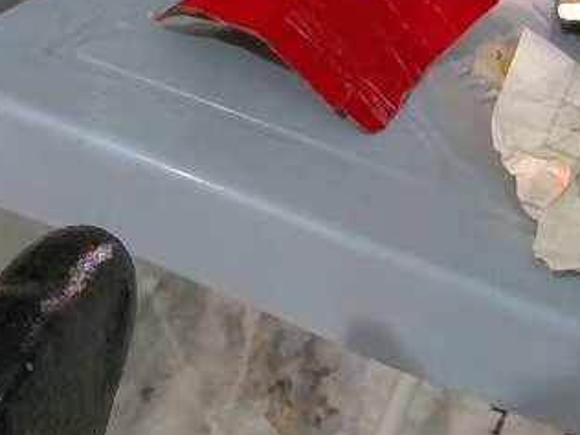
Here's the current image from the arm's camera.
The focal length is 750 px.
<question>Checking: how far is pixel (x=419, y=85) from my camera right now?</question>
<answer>Judging by eye, pixel (x=419, y=85) is 27.6 cm from the camera.</answer>
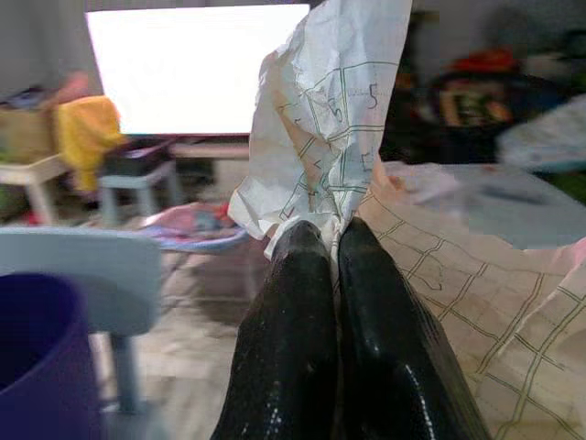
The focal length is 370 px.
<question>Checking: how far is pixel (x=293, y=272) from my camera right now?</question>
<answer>Judging by eye, pixel (x=293, y=272) is 6.7 cm from the camera.</answer>
